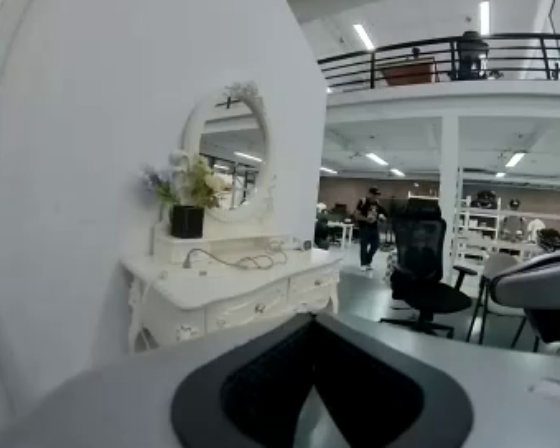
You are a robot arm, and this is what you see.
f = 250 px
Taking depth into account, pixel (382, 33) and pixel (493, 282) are 20.7 ft apart.
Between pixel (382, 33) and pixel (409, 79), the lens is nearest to pixel (409, 79).
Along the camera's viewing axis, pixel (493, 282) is 0.5 ft out.
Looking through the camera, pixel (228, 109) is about 3.9 ft away.
